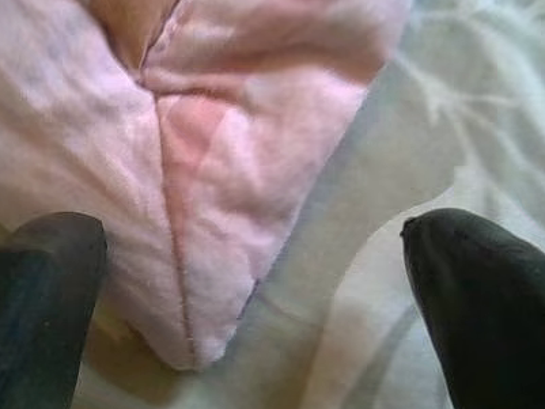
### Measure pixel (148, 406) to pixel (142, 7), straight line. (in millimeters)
About 79 millimeters.

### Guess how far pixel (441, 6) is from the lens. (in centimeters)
About 13.4 centimeters.

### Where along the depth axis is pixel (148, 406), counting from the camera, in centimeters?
About 11.1 centimeters.

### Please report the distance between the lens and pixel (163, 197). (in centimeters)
About 10.0 centimeters.

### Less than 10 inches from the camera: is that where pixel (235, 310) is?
Yes.

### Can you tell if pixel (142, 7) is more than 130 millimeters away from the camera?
No.

